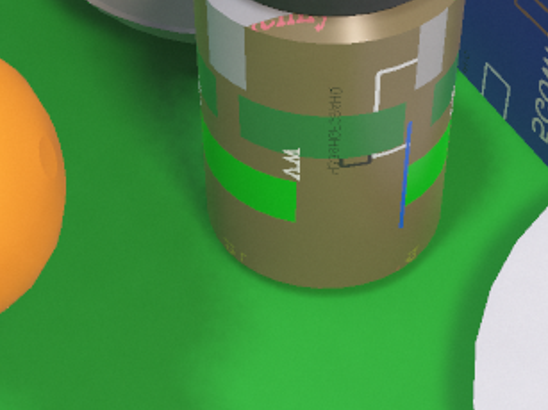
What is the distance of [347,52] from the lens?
13.10 inches

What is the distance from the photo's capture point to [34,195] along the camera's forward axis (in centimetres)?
23.3

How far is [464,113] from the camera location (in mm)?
470

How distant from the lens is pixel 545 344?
376 millimetres

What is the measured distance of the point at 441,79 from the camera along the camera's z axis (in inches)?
14.20
